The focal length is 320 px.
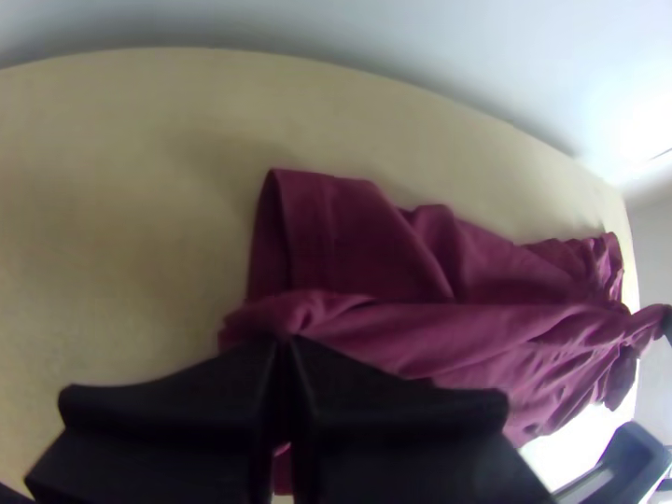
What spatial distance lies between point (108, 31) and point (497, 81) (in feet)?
1.567

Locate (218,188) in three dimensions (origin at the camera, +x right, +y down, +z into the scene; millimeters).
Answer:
(-61, -35, 161)

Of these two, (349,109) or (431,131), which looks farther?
(431,131)

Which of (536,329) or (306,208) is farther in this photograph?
(536,329)

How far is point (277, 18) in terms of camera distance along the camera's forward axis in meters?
0.246

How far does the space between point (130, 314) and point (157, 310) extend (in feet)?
0.046

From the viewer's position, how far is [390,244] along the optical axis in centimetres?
17.6

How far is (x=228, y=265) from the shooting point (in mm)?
155

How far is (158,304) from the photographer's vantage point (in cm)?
13.6

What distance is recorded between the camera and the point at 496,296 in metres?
0.210

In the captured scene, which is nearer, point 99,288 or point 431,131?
point 99,288

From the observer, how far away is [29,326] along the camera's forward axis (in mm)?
102

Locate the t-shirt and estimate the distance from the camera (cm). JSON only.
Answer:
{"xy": [379, 244], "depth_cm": 17.4}

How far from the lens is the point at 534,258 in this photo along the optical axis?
9.27 inches

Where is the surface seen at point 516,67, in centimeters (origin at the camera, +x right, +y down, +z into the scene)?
(26.0, -24.8, 33.8)

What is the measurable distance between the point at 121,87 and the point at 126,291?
0.415 ft

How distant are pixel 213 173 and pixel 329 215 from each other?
0.067 metres

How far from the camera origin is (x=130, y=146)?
0.143 m
